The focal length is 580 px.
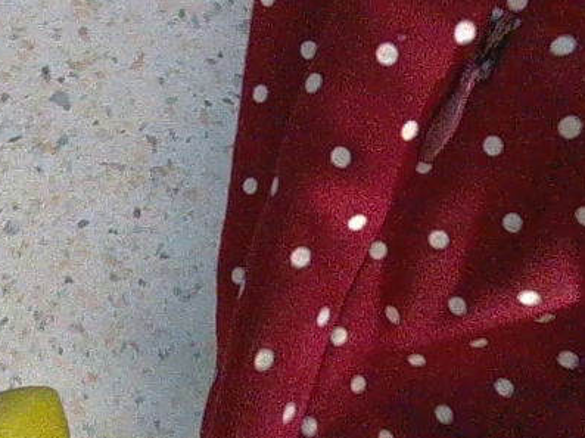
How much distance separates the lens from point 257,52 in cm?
12.1

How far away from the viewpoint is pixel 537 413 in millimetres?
99

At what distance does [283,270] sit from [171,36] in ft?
0.211

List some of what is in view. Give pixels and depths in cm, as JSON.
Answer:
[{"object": "skirt", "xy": [525, 226], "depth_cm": 9.3}]

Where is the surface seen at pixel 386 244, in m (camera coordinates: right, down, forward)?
(0.017, 0.004, 0.103)

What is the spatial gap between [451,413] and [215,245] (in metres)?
0.063

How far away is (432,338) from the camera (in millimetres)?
101

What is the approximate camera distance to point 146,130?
0.134m

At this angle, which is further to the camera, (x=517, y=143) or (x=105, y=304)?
(x=105, y=304)

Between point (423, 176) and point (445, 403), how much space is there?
0.140ft

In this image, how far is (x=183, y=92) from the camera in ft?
0.427

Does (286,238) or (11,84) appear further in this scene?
(11,84)

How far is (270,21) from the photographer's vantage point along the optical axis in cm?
11.8

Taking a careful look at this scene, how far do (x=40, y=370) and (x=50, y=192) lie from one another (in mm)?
48

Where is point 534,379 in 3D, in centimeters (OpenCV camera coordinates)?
(4.3, 2.9, 9.9)

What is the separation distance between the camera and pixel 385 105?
0.300 feet

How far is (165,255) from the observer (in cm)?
13.8

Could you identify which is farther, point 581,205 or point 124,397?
point 124,397
